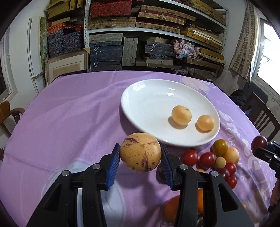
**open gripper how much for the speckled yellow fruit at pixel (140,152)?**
4.2 centimetres

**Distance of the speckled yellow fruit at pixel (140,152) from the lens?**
9.8 centimetres

